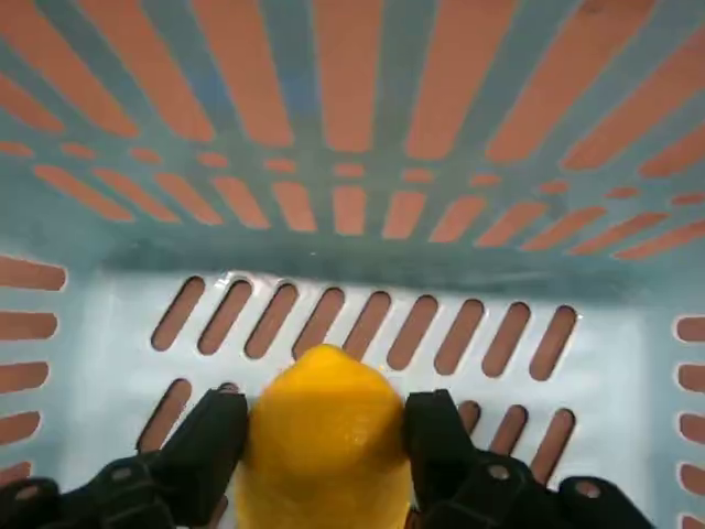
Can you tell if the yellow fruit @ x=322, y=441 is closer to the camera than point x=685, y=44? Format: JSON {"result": false}
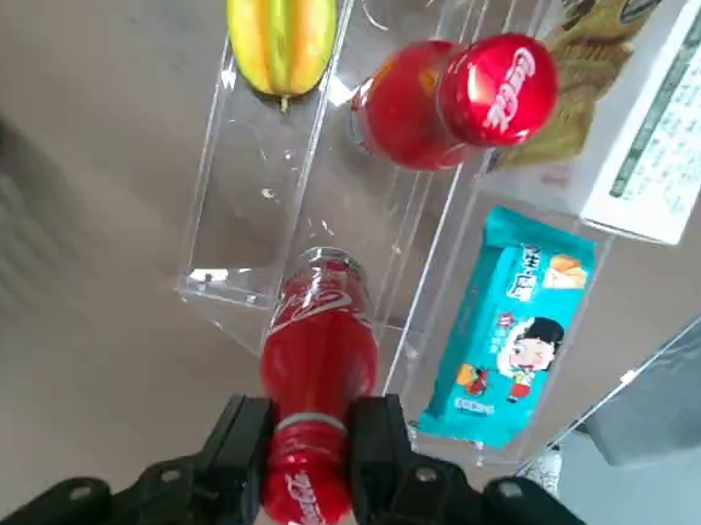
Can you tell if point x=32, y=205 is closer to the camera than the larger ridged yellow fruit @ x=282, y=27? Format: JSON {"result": false}
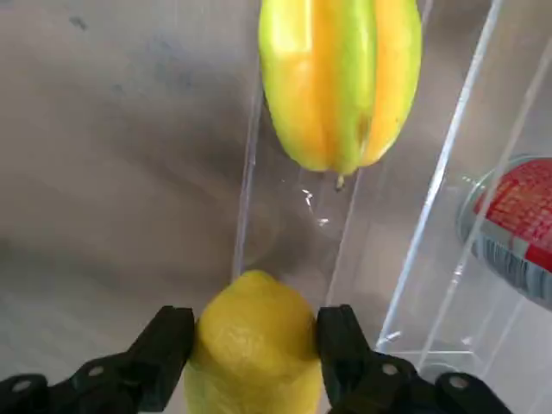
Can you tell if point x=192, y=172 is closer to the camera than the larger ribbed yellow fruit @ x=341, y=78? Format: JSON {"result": false}
